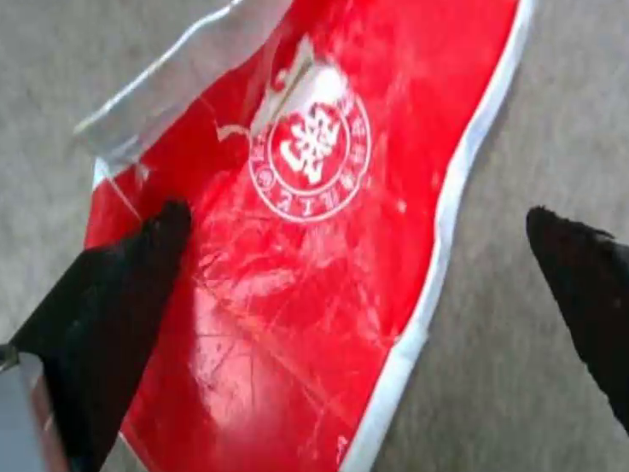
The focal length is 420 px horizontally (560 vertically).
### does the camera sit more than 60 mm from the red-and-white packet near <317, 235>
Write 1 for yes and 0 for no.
1

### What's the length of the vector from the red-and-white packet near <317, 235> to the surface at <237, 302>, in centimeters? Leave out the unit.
2.7

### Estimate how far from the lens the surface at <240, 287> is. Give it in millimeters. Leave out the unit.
120

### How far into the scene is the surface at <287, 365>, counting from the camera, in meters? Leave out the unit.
0.113

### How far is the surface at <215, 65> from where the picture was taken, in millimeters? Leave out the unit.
118

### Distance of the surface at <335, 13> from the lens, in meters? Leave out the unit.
0.141

